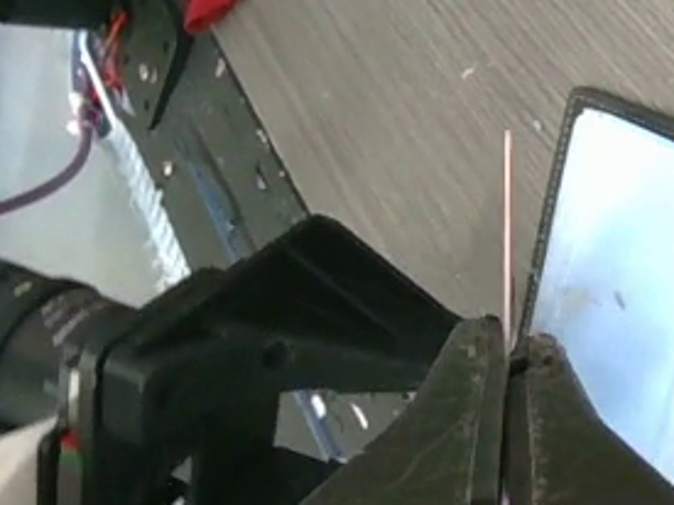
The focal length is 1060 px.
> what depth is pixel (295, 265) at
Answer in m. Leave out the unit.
0.314
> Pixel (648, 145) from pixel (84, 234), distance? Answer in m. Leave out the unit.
0.499
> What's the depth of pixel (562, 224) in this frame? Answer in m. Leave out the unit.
0.316
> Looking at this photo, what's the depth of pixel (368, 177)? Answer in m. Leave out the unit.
0.429
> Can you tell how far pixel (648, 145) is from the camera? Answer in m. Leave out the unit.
0.285
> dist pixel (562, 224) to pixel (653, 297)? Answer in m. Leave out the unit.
0.042
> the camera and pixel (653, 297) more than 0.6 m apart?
no
